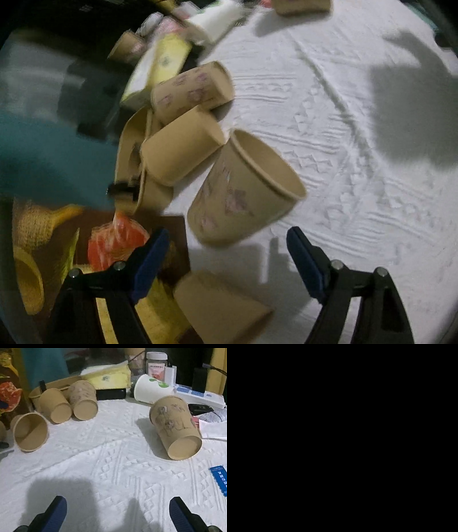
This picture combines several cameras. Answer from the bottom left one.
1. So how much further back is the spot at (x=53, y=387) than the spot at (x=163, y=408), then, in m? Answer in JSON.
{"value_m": 0.217}
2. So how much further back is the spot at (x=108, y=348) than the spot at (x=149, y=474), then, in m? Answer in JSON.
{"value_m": 0.613}
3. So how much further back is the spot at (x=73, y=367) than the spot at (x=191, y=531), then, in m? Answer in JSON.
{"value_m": 0.721}
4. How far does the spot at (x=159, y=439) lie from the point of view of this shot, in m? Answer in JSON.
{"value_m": 0.270}
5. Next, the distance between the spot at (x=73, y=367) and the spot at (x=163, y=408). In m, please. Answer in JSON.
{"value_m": 0.730}
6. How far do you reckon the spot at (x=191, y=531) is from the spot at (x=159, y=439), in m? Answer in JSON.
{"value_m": 0.212}
